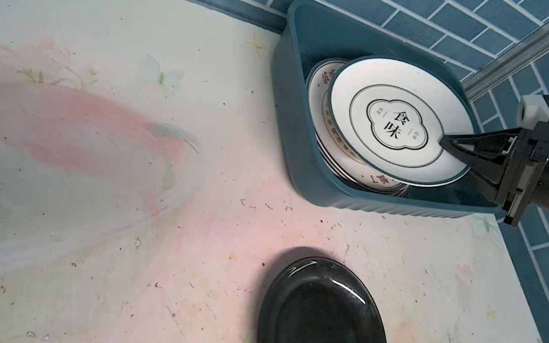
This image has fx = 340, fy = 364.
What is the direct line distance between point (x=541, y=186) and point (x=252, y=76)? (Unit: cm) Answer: 32.5 cm
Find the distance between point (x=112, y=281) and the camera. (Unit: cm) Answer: 26.5 cm
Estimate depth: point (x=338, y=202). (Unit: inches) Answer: 14.8 in
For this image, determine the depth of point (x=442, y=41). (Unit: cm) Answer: 61.0 cm
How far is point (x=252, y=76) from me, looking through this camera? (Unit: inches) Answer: 17.1 in
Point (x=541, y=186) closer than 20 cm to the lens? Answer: nope
